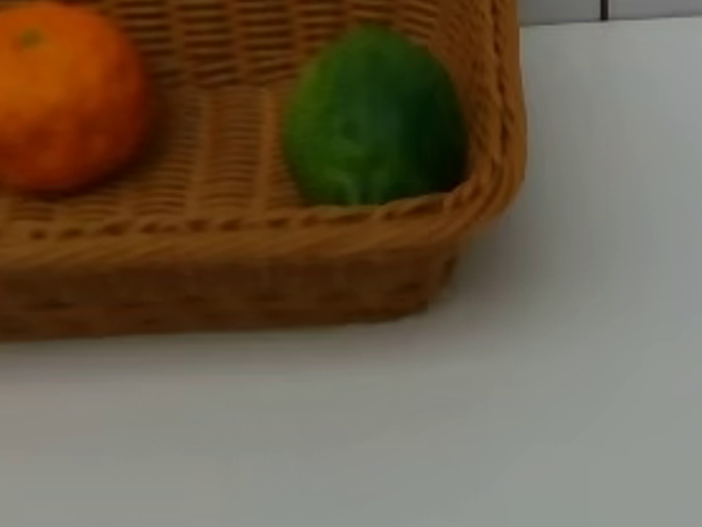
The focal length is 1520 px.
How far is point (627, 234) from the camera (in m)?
0.572
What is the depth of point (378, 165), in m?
0.510
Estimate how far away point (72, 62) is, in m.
0.552
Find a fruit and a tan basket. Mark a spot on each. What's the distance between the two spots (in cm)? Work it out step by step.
Fruit: pixel (44, 87), depth ~ 54.6 cm
Tan basket: pixel (100, 264), depth ~ 47.6 cm
Offset across the image ~ 8.0 cm
Depth offset = 54.6 - 47.6 = 7.0 cm
Straight-line distance = sqrt(offset across the image**2 + depth offset**2) = sqrt(8.0**2 + 7.0**2) = 10.6 cm
